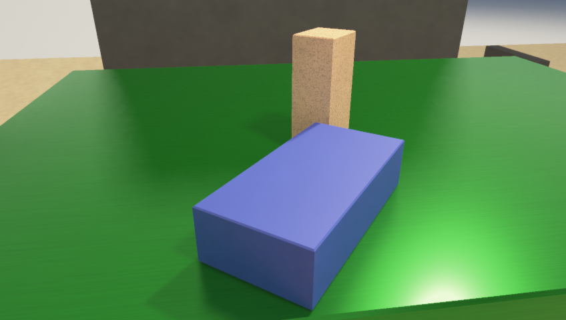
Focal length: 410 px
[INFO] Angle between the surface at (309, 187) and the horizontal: 0 deg
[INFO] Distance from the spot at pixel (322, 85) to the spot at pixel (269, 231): 15.7 centimeters
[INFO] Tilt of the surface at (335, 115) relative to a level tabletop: 90 deg
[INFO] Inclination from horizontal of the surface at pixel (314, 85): 90 deg
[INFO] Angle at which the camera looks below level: 26 deg
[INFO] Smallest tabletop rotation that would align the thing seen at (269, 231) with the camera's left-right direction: 59 deg
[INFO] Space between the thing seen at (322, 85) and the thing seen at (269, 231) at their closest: 1.2 centimeters
